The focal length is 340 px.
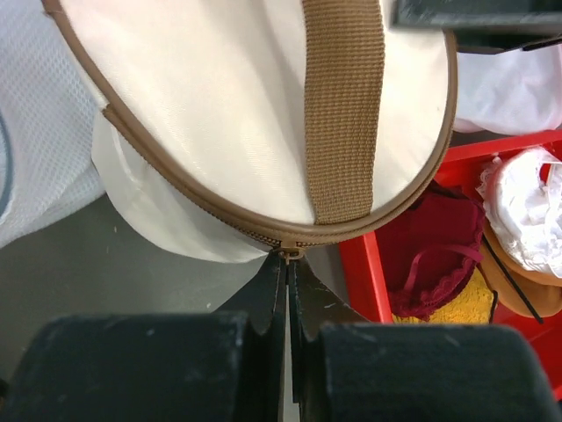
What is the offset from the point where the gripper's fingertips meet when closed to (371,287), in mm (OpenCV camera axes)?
(75, 48, 155)

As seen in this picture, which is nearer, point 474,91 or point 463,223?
point 463,223

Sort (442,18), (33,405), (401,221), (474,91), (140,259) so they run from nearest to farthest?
1. (33,405)
2. (442,18)
3. (140,259)
4. (401,221)
5. (474,91)

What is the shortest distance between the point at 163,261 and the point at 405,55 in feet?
0.84

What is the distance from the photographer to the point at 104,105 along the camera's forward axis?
0.10m

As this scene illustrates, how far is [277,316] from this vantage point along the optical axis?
7.8 cm

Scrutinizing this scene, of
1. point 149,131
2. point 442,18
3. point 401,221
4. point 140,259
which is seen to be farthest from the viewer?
point 401,221

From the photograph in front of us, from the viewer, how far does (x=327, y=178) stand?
121 millimetres

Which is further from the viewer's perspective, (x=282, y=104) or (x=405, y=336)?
(x=282, y=104)

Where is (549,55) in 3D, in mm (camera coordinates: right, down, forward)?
(273, -161, 352)

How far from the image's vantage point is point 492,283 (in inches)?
15.12

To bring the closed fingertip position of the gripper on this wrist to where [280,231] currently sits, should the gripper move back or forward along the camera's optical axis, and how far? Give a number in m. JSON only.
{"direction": "back", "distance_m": 0.033}

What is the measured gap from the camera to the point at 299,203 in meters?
0.12

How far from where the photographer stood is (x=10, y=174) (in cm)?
21.5

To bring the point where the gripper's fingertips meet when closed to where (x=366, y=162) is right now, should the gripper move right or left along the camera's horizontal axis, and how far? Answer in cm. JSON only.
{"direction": "right", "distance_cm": 2.8}

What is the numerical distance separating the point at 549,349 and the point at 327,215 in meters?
0.49

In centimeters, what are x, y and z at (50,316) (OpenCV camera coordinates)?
(-19.1, 8.5, 27.6)

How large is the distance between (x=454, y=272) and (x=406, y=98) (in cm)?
21.4

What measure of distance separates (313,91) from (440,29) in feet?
0.28

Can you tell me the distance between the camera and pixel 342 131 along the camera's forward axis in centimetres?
11.7

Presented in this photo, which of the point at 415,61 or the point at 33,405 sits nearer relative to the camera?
the point at 33,405

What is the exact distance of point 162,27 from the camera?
112 mm

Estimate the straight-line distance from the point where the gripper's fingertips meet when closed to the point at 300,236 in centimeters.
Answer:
3.1

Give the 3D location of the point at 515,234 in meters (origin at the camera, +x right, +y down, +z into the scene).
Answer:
(0.246, 0.024, 0.363)

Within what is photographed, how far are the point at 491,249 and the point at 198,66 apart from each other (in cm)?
40.8

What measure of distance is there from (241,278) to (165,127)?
24.4 cm

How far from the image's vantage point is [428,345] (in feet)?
0.10
